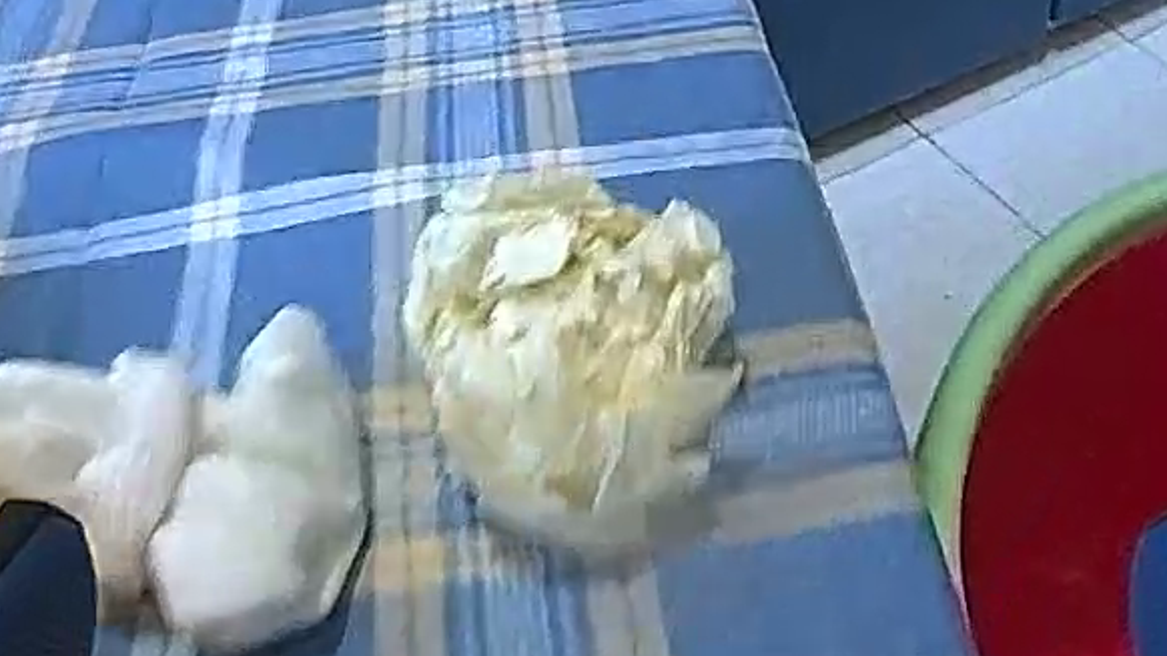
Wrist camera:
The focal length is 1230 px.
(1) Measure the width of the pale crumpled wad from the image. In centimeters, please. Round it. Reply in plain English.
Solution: Maybe 6 centimetres.
